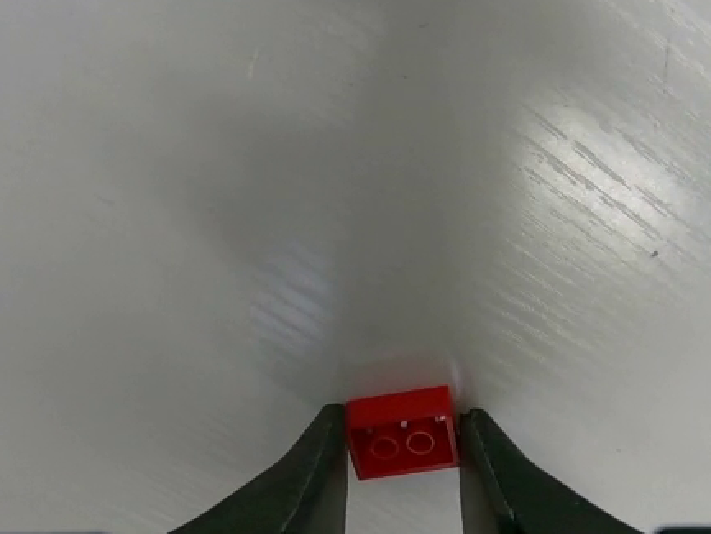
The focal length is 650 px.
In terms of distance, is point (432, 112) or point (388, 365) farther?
point (388, 365)

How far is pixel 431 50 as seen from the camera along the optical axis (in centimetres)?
11.9

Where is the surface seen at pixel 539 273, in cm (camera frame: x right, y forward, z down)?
(3.8, 13.2, 0.1)

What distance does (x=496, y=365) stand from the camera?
141mm

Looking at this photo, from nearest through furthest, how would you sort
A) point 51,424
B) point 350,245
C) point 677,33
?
point 677,33 → point 350,245 → point 51,424

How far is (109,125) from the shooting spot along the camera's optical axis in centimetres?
13.1

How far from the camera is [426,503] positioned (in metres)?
0.16

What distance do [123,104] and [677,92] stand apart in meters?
0.10

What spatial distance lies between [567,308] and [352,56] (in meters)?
0.07

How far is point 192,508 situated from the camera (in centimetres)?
16.5

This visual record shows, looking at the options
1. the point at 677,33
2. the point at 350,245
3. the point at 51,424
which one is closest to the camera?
the point at 677,33

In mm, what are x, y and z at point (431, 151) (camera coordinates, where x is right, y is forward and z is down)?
(15, 126, -22)

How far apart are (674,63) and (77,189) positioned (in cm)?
11.7

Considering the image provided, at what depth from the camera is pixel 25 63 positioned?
0.13 m

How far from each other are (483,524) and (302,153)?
7.6cm

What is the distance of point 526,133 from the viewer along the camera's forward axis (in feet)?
0.40

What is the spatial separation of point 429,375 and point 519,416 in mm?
24

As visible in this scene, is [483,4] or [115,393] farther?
[115,393]

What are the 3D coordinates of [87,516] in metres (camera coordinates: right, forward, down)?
(-0.070, 0.169, 0.065)

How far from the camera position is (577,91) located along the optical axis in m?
0.12

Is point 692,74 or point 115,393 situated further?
point 115,393

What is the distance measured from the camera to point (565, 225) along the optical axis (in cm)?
12.8

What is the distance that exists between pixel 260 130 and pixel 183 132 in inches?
0.59
